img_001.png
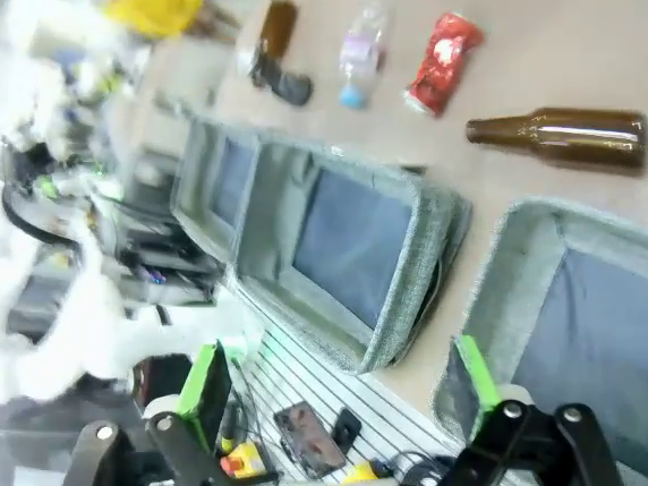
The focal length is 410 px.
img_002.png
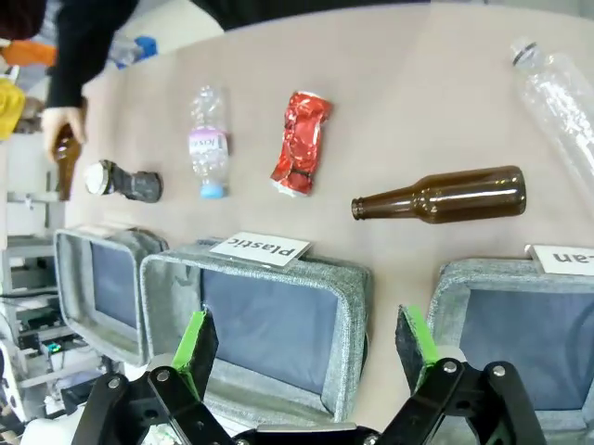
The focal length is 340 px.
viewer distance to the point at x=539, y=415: 0.298 m.
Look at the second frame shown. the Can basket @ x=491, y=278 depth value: 0.264 m.
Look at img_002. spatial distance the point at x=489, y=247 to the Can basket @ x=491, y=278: 0.089 m.
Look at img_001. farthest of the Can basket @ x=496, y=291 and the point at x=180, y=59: The point at x=180, y=59.
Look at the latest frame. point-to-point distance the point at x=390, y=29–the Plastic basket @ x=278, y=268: 0.334 m.
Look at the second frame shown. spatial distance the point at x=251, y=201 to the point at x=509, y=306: 0.362 m.
